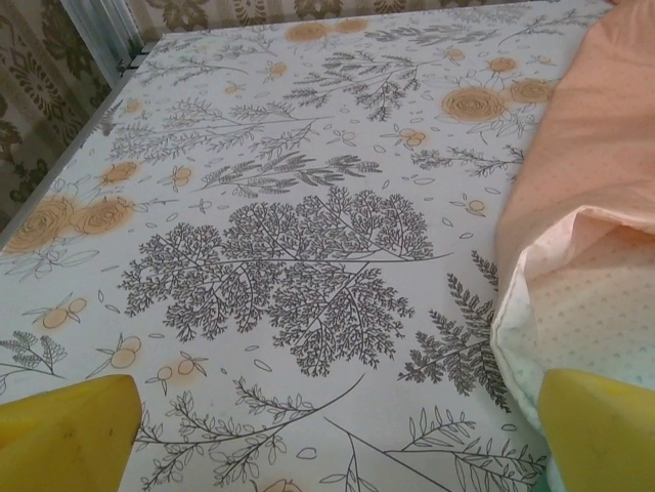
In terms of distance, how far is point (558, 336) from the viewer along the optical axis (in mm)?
149

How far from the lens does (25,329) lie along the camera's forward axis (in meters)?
0.190

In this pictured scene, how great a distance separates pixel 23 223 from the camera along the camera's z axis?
239 millimetres

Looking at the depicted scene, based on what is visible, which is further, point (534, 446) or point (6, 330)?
point (6, 330)

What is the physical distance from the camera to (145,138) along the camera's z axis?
281mm

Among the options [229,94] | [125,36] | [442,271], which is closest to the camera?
[442,271]

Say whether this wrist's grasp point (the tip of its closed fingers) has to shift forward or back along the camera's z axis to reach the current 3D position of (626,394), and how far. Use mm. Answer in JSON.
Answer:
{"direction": "back", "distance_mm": 18}

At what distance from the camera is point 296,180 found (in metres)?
0.234

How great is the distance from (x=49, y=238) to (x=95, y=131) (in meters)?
0.106

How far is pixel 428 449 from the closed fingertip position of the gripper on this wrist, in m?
0.066

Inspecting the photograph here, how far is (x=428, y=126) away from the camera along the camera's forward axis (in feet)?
0.828

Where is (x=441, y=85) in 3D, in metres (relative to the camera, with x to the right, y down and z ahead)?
(0.078, -0.114, 0.280)

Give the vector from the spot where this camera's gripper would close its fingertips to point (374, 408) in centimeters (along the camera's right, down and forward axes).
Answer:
(1.4, 2.6, 5.5)

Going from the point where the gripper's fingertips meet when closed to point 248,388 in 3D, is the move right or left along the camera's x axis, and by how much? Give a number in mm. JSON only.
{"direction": "left", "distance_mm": 35}

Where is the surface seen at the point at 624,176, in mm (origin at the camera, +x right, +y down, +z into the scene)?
(133, -32, 179)

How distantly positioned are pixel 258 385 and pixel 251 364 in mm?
10

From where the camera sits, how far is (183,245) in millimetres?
213

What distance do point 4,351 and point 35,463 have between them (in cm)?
15.8

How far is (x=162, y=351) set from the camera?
0.174 meters

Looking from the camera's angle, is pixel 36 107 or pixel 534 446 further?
pixel 36 107

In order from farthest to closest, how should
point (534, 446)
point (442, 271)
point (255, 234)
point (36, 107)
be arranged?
point (36, 107) → point (255, 234) → point (442, 271) → point (534, 446)

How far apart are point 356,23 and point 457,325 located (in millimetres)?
307

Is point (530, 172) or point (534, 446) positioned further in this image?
point (530, 172)

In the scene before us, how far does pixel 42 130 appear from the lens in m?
0.347

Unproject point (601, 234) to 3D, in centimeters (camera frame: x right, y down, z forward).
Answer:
(10.6, -0.5, 15.5)

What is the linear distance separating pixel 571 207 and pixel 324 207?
0.116m

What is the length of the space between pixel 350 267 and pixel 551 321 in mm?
87
